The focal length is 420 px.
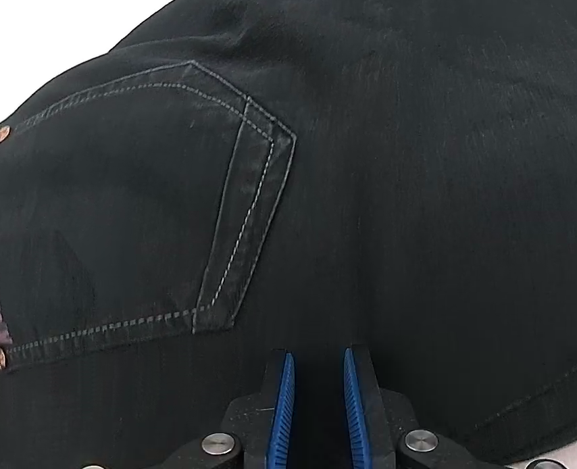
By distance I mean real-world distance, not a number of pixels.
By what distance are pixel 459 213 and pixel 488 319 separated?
0.03 meters

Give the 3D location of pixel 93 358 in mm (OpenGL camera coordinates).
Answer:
(-72, -44, -136)

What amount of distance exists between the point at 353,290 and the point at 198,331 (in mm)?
51

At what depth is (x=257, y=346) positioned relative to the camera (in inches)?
4.91

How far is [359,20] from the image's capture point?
5.82 inches

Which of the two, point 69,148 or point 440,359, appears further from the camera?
point 69,148

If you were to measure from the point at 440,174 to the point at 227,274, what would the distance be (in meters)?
0.07

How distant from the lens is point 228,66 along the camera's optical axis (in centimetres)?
15.6

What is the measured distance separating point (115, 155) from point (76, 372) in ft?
0.28

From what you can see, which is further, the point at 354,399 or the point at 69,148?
the point at 69,148

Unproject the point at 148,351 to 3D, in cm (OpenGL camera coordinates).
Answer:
(-4.8, -3.9, -13.2)

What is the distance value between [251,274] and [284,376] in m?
0.04

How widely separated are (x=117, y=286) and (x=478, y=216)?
0.12 meters

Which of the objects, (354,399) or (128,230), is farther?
(128,230)

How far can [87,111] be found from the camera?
0.16 meters

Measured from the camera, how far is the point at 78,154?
161 mm

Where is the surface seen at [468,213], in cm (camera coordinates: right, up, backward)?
(5.3, 0.7, -11.6)

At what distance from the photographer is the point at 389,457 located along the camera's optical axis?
0.07m

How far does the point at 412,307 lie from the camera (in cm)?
11.6

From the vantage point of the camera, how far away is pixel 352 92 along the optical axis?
0.454ft

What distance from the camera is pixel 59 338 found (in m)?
0.14
